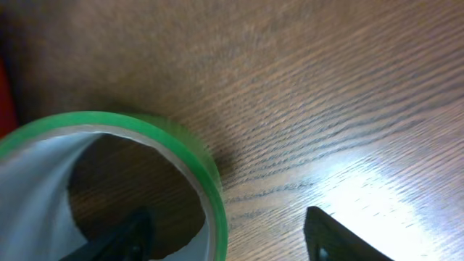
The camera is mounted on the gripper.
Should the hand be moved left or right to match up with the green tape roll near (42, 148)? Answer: Left.
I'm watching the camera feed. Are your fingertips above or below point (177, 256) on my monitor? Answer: Above.
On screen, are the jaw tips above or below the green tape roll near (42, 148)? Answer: Below.
